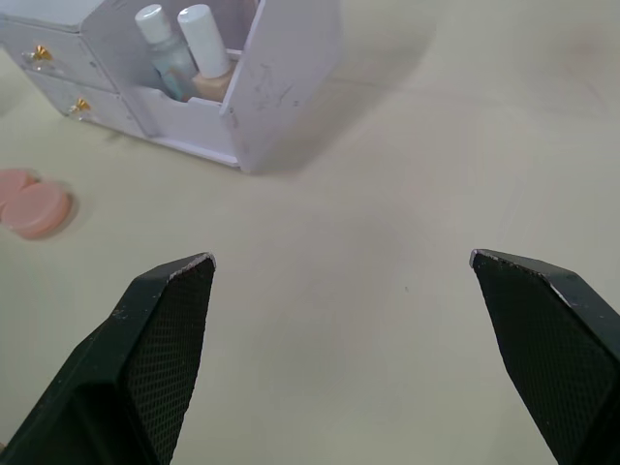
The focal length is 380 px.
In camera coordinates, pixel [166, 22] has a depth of 28.7 cm.
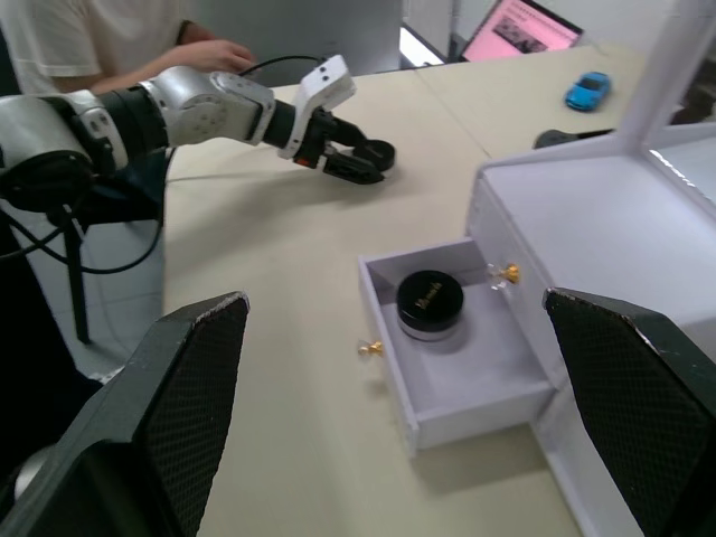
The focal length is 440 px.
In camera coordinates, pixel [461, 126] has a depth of 59.8 cm.
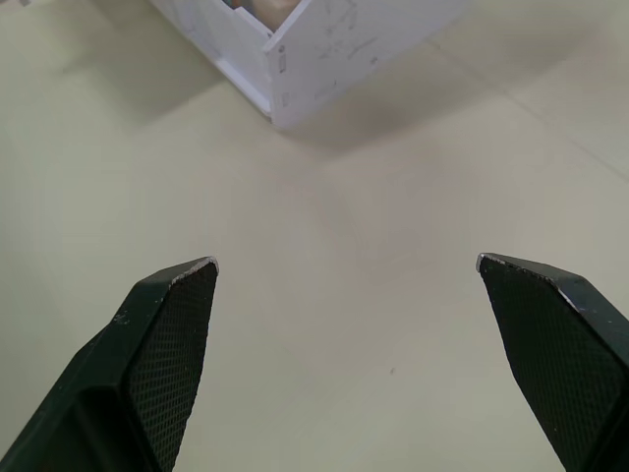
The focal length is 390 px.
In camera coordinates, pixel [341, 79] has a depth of 26.4 cm.
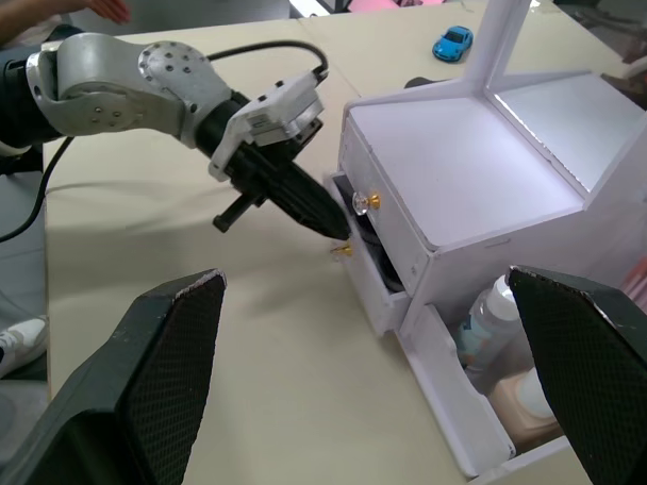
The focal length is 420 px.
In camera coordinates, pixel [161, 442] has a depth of 6.7 cm.
